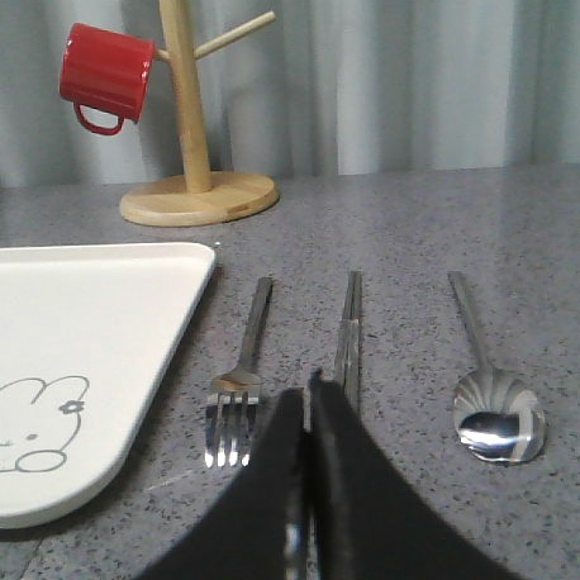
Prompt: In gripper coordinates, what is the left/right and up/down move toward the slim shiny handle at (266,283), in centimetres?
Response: 2.8 centimeters to the left, 8.9 centimeters down.

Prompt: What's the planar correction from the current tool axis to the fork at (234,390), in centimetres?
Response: 3.3 centimeters to the left, 8.1 centimeters down.

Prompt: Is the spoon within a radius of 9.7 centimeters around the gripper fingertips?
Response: No.

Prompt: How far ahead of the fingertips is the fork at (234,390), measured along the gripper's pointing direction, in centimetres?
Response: Approximately 14.3 centimeters.

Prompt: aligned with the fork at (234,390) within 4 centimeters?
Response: No.

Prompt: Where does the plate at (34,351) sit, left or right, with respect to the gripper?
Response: Left.

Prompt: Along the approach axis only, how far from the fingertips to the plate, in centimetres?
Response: Approximately 21.0 centimeters.

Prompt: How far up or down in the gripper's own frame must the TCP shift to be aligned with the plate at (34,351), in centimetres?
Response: 9.8 centimeters down.

